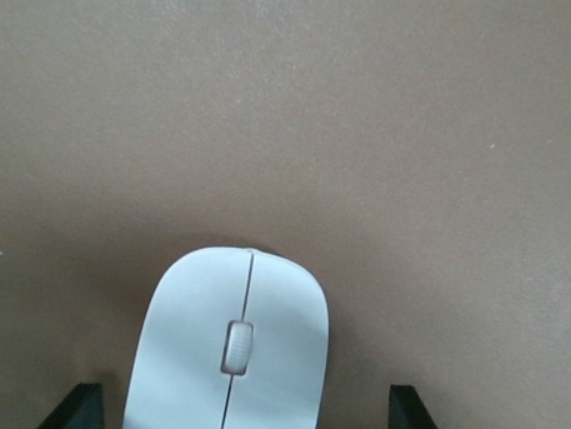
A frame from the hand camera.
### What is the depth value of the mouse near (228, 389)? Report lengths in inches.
6 in.

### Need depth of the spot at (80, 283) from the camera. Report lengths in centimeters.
16 cm.

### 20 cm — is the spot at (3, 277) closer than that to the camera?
Yes.

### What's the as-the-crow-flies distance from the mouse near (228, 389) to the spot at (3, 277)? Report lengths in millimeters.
81 mm.

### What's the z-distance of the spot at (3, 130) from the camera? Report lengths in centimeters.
15 cm.

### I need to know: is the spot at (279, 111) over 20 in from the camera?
No.

